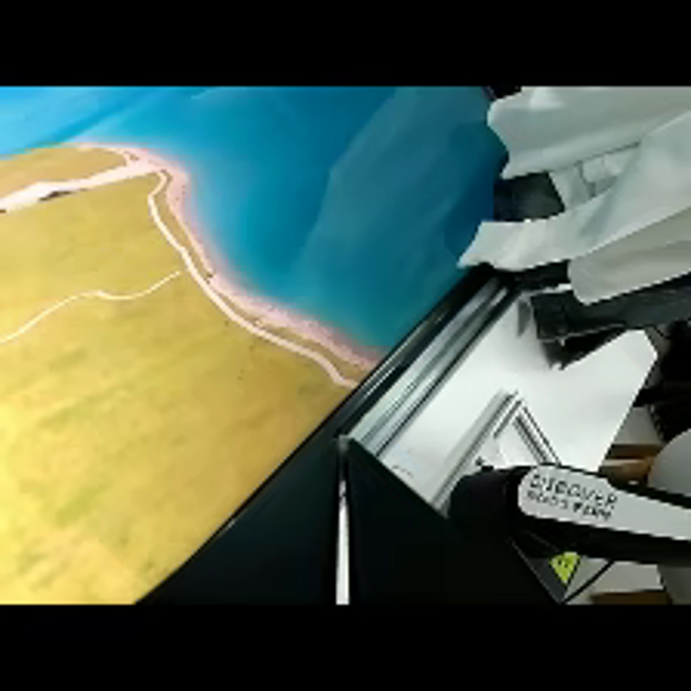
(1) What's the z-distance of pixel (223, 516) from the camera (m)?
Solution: 0.628
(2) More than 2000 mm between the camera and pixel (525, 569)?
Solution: no
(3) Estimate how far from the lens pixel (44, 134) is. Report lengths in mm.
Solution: 601
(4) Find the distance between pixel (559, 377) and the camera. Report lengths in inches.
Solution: 39.9
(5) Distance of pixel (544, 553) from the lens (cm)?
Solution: 66.9
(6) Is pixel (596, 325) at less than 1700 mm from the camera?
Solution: yes
